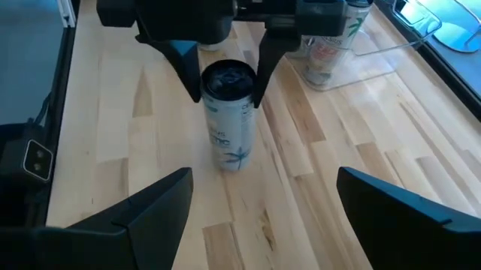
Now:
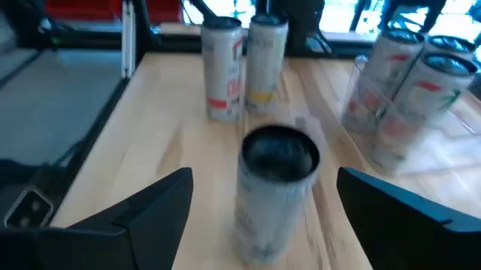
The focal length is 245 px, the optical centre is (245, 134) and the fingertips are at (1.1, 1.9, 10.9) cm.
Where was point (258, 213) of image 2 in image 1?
[228, 124]
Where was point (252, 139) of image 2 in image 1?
[208, 73]
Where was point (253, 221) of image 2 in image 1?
[225, 133]
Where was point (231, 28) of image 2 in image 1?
out of view
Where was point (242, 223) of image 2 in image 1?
[218, 135]
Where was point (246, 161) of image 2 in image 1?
[208, 90]
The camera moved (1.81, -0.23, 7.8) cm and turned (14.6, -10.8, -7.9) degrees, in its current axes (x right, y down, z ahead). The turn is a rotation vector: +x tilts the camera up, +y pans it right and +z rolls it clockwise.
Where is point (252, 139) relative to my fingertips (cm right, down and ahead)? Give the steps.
Same point in image 1: (208, 73)
Lens distortion: small
With the camera's turn undone = (208, 73) rotated by (-14.6, 10.8, 7.9) degrees = (259, 136)
Parallax in x = 259 - 252 = 7 px, too small to triangulate
Estimated depth ≈ 17.3 cm
Right of the camera = (x - centre x) × depth / focal length = (252 - 245) × 17.3 / 245 = 0.5 cm
Down from the camera = (y - centre y) × depth / focal length = (139 - 134) × 17.3 / 245 = 0.4 cm
Offset = (right, down, depth) - fingertips = (0.5, 0.4, 17.3) - (1.1, 1.9, 10.9) = (-0.6, -1.5, 6.4) cm
Would closing now pinch that exact spot? no
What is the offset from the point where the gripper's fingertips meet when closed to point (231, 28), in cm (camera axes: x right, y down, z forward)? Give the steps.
Same point in image 1: out of view, so can't triangulate
Estimated depth ≈ 30.9 cm
Right of the camera = (x - centre x) × depth / focal length = (231 - 245) × 30.9 / 245 = -1.8 cm
Down from the camera = (y - centre y) × depth / focal length = (28 - 134) × 30.9 / 245 = -13.4 cm
Offset = (right, down, depth) - fingertips = (-1.8, -13.4, 30.9) - (1.1, 1.9, 10.9) = (-2.9, -15.3, 20.0) cm
Would closing now pinch that exact spot? no
